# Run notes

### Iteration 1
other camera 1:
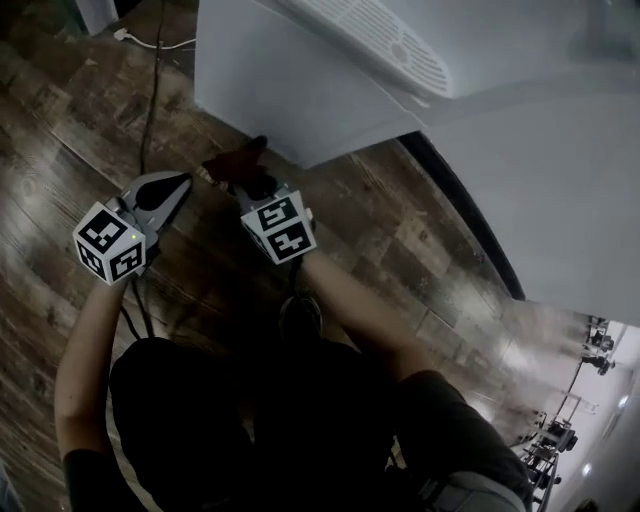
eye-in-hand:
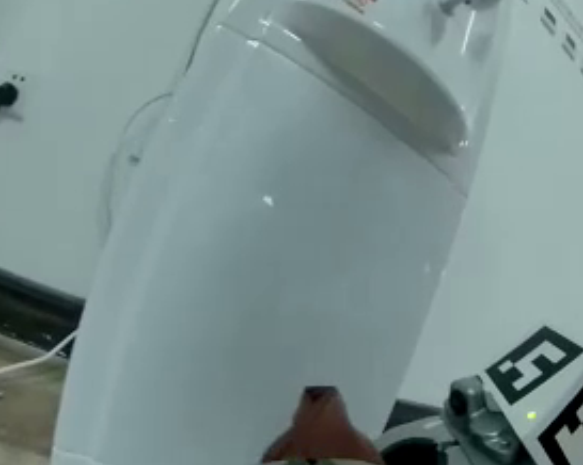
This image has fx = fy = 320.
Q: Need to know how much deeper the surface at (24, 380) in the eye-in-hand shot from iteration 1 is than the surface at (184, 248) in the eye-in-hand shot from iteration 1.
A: ~10.0 centimeters
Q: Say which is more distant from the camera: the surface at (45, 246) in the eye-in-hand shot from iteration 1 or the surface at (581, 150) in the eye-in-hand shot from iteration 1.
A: The surface at (581, 150) in the eye-in-hand shot from iteration 1

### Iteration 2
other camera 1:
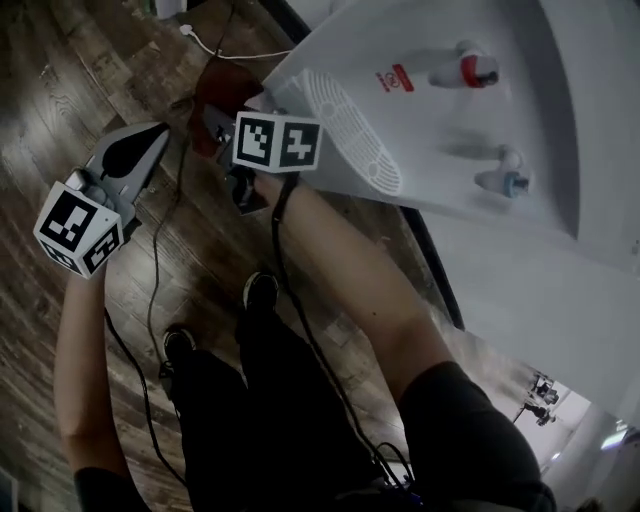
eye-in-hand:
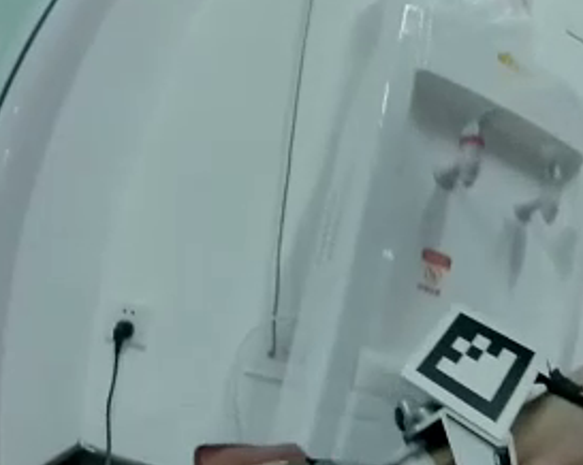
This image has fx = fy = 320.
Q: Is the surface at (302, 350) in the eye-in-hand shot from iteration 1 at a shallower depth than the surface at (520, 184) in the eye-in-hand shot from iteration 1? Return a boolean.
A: True
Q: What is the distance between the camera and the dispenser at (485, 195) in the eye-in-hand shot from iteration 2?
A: ~33.1 centimeters
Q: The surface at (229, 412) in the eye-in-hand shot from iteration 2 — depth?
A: ~52.4 centimeters
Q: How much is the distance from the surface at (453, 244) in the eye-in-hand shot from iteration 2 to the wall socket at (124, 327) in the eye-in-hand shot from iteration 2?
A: ~56.0 centimeters
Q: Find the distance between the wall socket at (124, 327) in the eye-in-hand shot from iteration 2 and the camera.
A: ~55.1 centimeters
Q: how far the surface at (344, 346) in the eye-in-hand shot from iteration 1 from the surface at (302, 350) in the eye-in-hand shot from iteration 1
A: ~4.2 centimeters
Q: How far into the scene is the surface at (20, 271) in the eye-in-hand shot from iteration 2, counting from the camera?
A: ~39.7 centimeters
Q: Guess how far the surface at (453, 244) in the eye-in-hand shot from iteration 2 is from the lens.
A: ~31.6 centimeters
